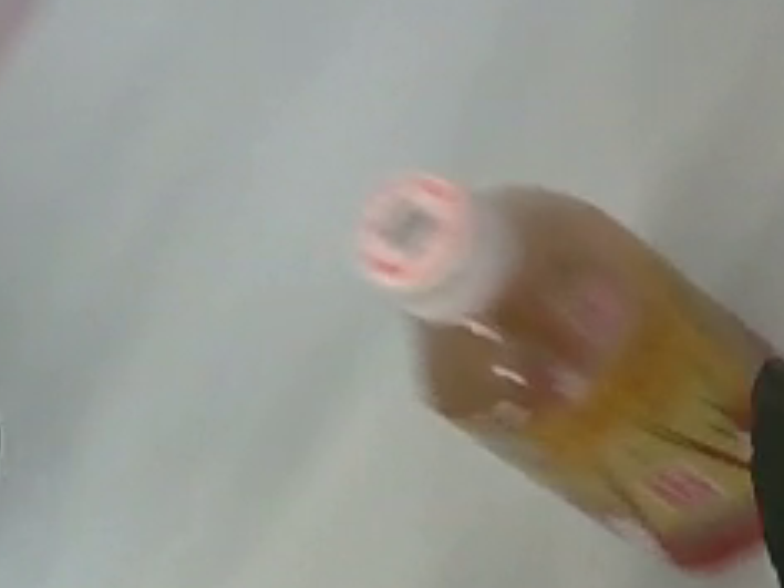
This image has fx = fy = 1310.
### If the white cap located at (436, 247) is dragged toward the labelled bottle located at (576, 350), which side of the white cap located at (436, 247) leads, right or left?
right

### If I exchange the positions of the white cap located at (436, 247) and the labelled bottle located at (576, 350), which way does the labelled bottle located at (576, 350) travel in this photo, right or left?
left

